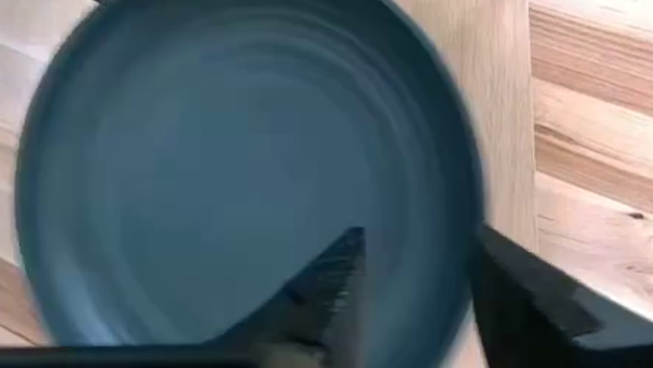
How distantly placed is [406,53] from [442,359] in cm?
12.1

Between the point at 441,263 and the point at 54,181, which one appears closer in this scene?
the point at 441,263

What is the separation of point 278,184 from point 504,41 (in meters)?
0.115

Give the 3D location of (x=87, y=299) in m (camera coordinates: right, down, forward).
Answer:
(-0.107, 0.052, 0.227)

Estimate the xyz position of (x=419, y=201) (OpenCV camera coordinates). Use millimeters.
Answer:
(37, 7, 187)

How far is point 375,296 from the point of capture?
196 mm

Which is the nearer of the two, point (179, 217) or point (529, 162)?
point (529, 162)

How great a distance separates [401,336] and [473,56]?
0.402 ft

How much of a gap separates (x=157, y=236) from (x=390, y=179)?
4.56 inches

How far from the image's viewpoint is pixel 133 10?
0.211 m

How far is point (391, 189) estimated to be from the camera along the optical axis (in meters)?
0.192

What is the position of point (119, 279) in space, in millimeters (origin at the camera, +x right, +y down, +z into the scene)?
(-96, 44, 233)

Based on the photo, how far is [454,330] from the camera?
186 mm

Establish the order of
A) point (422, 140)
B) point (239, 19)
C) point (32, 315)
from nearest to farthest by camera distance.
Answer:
point (422, 140) → point (239, 19) → point (32, 315)

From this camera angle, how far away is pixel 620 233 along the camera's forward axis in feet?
0.731

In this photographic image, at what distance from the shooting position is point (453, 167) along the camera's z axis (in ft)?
0.587

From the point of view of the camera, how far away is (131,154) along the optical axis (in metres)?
0.234

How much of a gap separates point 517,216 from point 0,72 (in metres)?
0.341

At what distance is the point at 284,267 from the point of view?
0.211 meters

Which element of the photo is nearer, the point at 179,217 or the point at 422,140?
the point at 422,140

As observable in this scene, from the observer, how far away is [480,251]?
0.290 ft

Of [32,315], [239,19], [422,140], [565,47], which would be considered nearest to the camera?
[422,140]

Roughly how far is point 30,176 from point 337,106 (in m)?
0.139
